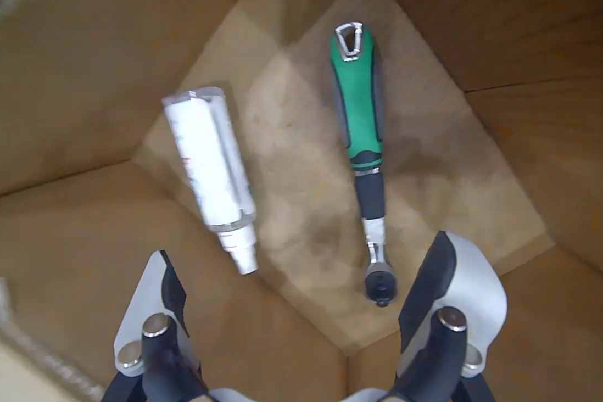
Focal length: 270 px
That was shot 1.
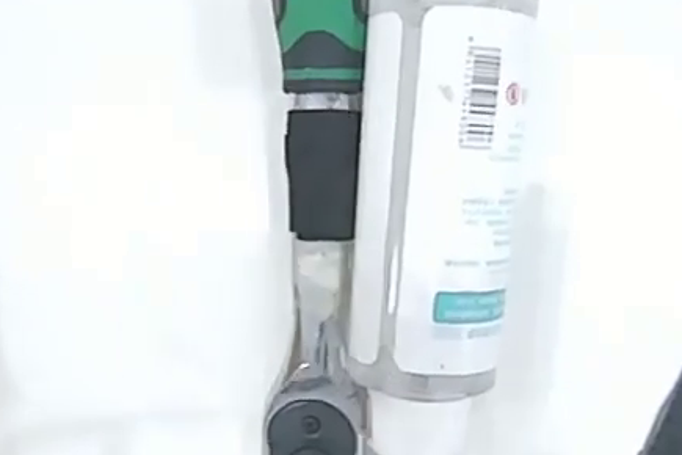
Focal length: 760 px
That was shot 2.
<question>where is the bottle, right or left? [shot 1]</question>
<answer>left</answer>
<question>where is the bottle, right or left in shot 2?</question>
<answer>right</answer>
